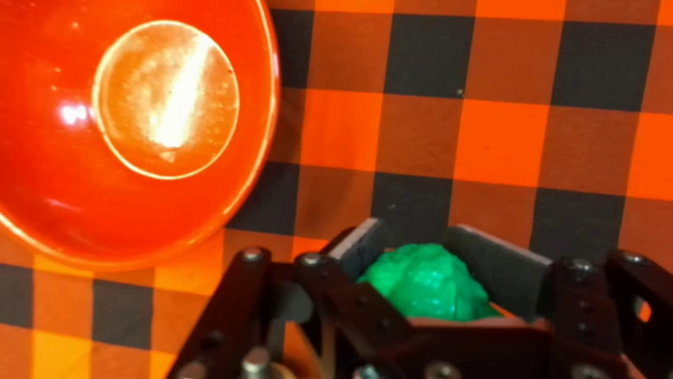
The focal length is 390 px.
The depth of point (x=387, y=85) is 0.20 metres.
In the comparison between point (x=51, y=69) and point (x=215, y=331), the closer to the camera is point (x=215, y=331).
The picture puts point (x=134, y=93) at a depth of 0.22 metres.
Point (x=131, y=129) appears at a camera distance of 0.22 metres.
